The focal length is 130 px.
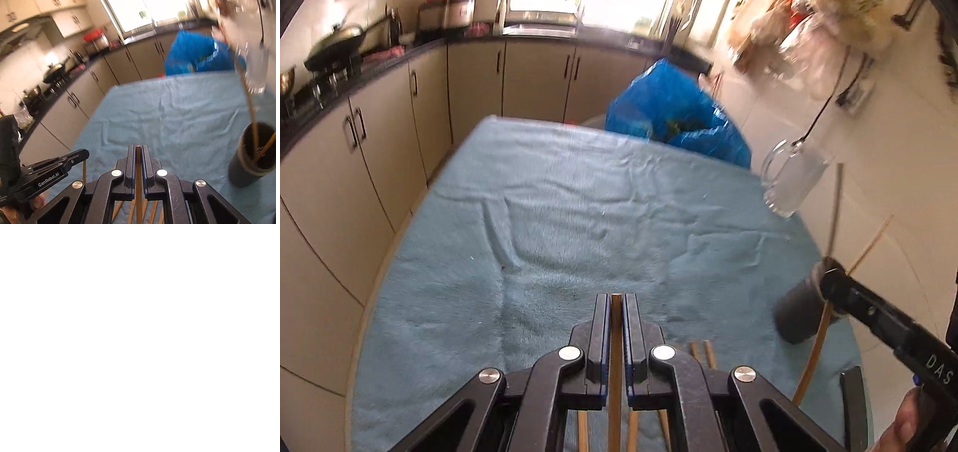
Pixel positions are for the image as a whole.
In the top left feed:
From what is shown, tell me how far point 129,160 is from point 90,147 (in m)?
0.290

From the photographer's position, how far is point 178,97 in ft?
1.201

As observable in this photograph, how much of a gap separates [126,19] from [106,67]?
83.8cm

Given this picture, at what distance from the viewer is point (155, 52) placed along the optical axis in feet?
4.075

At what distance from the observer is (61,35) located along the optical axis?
3.484 ft

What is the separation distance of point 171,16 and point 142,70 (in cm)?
90.1

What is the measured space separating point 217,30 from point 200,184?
114.4 centimetres

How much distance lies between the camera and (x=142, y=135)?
315 mm

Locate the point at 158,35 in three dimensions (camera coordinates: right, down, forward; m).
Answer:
(0.208, -0.779, 1.103)

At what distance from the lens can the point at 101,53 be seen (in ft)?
4.644

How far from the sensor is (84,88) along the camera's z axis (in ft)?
3.688

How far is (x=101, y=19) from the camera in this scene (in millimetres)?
1444

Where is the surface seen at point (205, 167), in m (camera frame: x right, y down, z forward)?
(0.129, 0.105, 0.196)

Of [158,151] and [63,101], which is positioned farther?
[63,101]

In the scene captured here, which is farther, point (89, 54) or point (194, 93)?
point (89, 54)

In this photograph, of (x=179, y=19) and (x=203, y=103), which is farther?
(x=179, y=19)

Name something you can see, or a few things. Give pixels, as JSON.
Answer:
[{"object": "dark cylindrical holder", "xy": [259, 154]}]

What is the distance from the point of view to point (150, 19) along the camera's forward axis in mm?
1282
